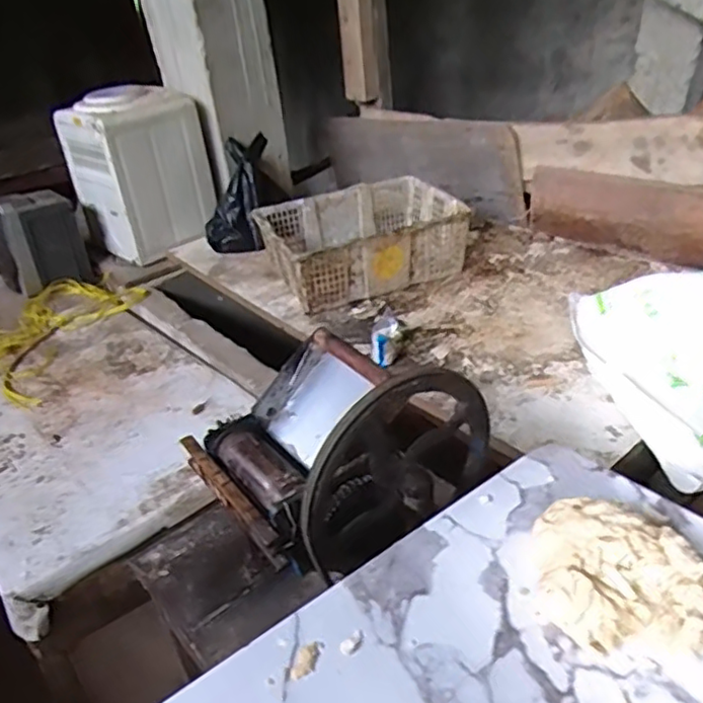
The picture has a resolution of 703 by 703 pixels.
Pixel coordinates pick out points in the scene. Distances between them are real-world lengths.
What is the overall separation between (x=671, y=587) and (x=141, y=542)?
0.82 m

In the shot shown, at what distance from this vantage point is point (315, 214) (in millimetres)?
1752

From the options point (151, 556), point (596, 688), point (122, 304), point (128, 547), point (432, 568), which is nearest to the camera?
point (596, 688)

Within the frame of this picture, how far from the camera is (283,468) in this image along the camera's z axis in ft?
2.44

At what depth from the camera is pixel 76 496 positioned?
1124mm

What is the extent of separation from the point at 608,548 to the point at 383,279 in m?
1.09

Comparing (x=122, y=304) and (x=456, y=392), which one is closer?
(x=456, y=392)

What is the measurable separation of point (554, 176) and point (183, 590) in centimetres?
137.9

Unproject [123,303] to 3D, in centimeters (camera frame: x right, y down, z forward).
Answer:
(-61.6, -13.0, 176.4)

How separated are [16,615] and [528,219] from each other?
1521 mm

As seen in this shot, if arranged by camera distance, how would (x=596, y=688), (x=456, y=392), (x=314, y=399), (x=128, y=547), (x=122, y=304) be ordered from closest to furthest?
(x=596, y=688) → (x=456, y=392) → (x=314, y=399) → (x=128, y=547) → (x=122, y=304)

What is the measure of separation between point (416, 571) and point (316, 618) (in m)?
0.10

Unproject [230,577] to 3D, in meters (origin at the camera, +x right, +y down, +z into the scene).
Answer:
(-0.168, 0.314, 0.907)

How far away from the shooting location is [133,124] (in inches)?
67.57

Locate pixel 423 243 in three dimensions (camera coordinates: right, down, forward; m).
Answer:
(0.172, -0.256, 1.550)

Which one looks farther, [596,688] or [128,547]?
[128,547]

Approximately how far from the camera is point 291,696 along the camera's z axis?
52.7 centimetres

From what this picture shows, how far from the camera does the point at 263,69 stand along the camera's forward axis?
1.94 m

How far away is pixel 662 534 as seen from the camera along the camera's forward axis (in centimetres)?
54.6

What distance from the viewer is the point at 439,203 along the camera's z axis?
1.69 m

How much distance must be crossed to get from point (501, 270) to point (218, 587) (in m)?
1.07

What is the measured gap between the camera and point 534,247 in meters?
1.73

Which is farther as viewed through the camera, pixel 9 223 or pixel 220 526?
pixel 9 223
